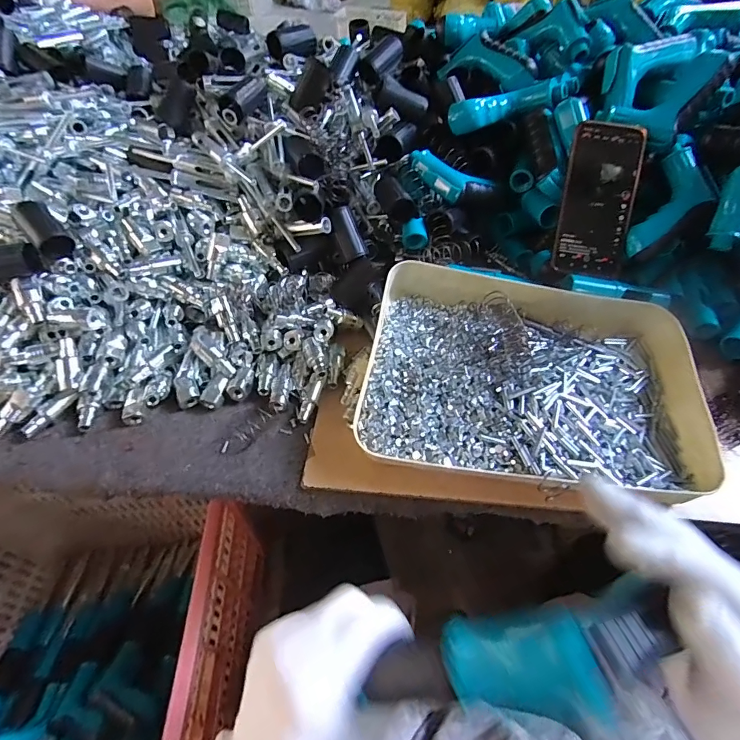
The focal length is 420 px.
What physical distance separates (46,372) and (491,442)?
450 millimetres

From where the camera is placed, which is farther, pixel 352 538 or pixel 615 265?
pixel 352 538

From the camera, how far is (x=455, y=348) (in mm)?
443

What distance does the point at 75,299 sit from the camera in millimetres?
454

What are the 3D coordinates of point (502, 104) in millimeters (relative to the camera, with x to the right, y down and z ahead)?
(162, -324, 469)

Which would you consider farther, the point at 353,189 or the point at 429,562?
the point at 429,562

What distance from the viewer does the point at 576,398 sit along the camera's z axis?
39.2 cm

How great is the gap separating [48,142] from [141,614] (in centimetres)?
77.8

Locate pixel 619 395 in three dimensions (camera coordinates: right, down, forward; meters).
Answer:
(0.267, 0.026, 0.429)

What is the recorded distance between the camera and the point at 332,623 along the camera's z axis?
0.269m

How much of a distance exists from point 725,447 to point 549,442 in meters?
0.216

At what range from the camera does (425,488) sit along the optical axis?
0.400m

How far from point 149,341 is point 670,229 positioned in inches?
23.01

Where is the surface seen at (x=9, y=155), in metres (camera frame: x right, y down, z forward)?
(-0.426, -0.258, 0.503)

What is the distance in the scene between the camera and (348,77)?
0.522 metres

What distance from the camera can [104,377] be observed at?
17.43 inches

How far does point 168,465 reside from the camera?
417mm

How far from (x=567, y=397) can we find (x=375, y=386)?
0.184m

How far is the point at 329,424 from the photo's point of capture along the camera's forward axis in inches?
17.13

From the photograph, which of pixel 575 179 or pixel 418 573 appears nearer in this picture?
pixel 575 179

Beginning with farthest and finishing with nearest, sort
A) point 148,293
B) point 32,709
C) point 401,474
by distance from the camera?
point 32,709, point 148,293, point 401,474

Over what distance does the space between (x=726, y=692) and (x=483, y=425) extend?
0.217 m

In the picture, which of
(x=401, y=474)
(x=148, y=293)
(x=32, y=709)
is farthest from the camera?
(x=32, y=709)
